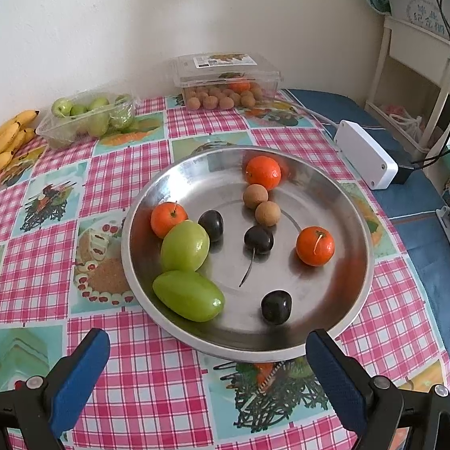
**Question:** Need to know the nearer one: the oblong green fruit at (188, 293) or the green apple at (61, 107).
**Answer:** The oblong green fruit

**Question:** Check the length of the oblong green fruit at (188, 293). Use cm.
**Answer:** Roughly 5.5cm

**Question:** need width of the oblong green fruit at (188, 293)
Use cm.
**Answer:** Roughly 3.5cm

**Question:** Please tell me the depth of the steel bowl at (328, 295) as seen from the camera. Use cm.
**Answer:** Roughly 20.3cm

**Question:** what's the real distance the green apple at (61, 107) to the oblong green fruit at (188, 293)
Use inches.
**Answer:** Roughly 17.3in

